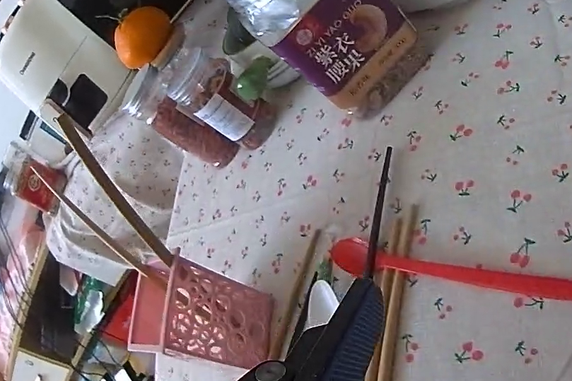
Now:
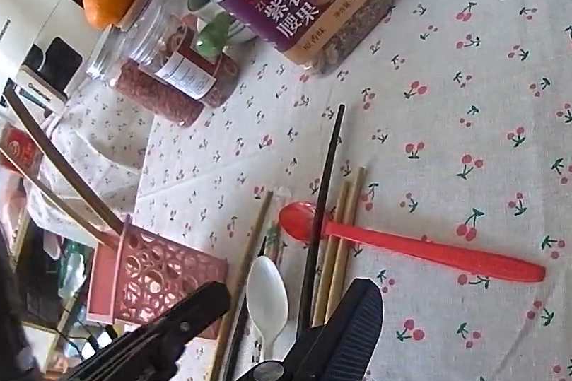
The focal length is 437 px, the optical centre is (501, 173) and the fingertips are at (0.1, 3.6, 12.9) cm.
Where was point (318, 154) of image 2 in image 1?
[367, 193]
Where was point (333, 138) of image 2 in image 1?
[382, 178]
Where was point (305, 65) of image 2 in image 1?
[349, 109]
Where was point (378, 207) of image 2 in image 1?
[432, 241]
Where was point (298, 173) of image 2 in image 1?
[346, 211]
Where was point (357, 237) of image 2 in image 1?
[412, 268]
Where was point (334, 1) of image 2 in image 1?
[379, 49]
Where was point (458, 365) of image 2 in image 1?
[517, 379]
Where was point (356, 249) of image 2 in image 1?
[411, 280]
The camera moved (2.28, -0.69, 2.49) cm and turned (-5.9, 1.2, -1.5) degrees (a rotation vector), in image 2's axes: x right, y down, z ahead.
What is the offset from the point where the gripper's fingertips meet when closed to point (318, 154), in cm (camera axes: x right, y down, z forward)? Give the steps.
In image 1: (367, 193)
Lens distortion: too large to triangulate
Estimated depth ≈ 29.5 cm
Right of the camera ≈ -13.2 cm
Down from the camera ≈ -1.4 cm
Offset = (right, down, depth) − fingertips = (-13.2, -1.4, 29.5) − (0.1, 3.6, 12.9) = (-13.3, -5.0, 16.6) cm
Would the fingertips close on that exact spot? no
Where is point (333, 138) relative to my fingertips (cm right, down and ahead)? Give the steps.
In image 1: (382, 178)
Lens distortion: too large to triangulate
Estimated depth ≈ 28.3 cm
Right of the camera ≈ -11.5 cm
Down from the camera ≈ -2.4 cm
Offset = (right, down, depth) − fingertips = (-11.5, -2.4, 28.3) − (0.1, 3.6, 12.9) = (-11.6, -6.0, 15.4) cm
Would the fingertips close on that exact spot? no
